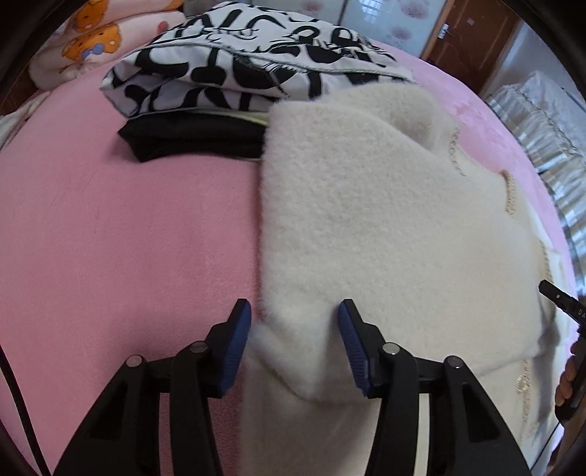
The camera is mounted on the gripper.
(1) Report the depth difference of the point near column 190, row 136 with respect to the pink bed near column 128, row 238. Answer in centimeters. Tell me briefly.
Solution: Estimated 3.9 cm.
(2) How far is the spot at pixel column 366, row 264 from me, looking through this camera (centimeters)? Tell me briefly.
Solution: I'd estimate 13.0 cm.
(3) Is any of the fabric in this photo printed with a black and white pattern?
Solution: Yes, some of it is.
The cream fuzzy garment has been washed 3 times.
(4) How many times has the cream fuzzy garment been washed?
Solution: 3 times
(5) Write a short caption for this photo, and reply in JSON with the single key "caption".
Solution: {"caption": "Robot gripper poised over a cream fuzzy garment on a pink bed"}
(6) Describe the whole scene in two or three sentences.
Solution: A cream fuzzy garment lies on a pink surface that looks like a bed, with black gripper fingers reaching in from the bottom of the view. Behind it are folded black and white patterned cloth and a black item, and part of another black gripper shows at the right edge. Pillows with an orange print are at the top left, and a silvery, shiny fabric is at the top right.
